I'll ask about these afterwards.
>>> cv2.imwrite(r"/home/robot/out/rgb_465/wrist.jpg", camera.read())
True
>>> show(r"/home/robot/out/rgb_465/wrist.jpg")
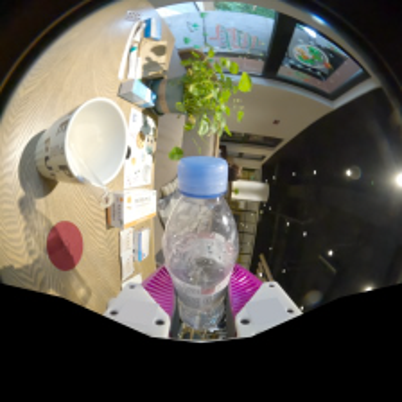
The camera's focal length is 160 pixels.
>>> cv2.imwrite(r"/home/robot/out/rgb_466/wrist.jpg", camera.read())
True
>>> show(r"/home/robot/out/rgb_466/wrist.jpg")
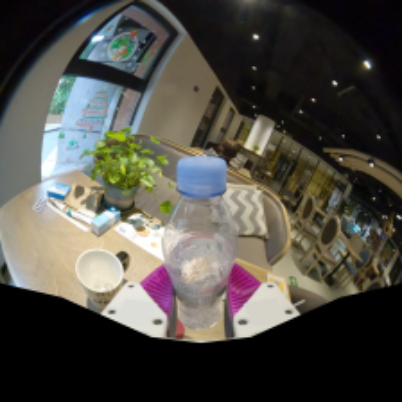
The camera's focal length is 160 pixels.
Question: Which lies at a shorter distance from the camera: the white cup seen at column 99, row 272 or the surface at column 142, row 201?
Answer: The white cup seen at column 99, row 272.

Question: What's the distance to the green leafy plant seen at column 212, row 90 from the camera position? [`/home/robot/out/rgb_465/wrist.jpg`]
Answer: 1.1 feet.

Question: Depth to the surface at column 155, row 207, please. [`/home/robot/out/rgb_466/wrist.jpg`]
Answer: 3.5 feet.

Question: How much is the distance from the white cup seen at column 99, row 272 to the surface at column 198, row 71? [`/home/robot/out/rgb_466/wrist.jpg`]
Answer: 9.5 feet.

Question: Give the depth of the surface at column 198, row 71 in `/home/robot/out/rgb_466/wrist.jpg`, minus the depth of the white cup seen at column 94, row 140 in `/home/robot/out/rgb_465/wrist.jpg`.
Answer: 6.0 feet.

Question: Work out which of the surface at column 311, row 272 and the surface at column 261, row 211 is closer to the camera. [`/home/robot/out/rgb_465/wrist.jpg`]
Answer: The surface at column 311, row 272.

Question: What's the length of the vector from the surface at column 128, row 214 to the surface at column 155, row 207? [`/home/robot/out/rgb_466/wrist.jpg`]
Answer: 1.7 feet.

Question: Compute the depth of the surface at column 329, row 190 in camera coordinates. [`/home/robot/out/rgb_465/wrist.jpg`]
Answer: 6.9 feet.

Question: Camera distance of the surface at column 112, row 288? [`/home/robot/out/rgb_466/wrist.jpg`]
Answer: 0.6 feet.

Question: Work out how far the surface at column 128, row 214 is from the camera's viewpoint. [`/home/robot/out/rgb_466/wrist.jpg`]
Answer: 1.8 feet.

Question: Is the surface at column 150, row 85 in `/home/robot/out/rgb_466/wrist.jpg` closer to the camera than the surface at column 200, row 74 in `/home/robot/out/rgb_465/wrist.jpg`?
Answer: No.

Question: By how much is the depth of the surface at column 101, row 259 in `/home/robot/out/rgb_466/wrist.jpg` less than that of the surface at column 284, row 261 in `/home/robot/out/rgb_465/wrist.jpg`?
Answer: 11.5 feet.

